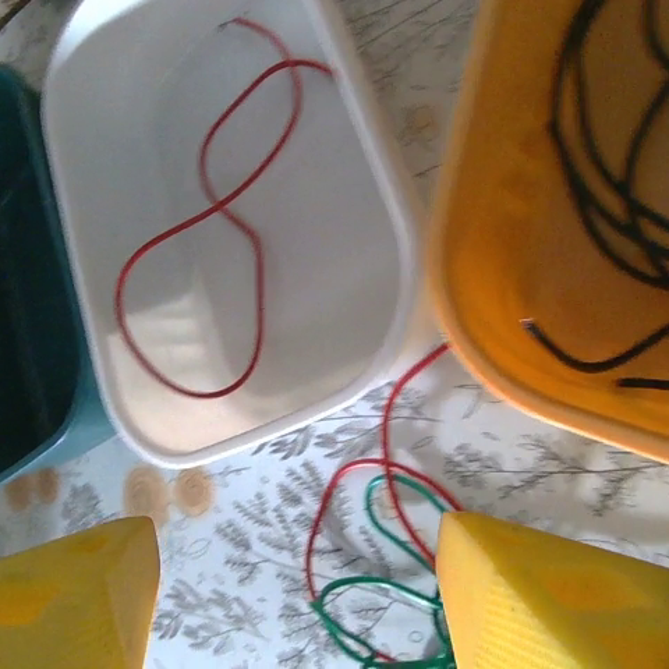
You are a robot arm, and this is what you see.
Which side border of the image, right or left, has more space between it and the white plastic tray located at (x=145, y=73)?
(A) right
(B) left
(A)
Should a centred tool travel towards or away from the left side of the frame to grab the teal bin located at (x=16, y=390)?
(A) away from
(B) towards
(B)
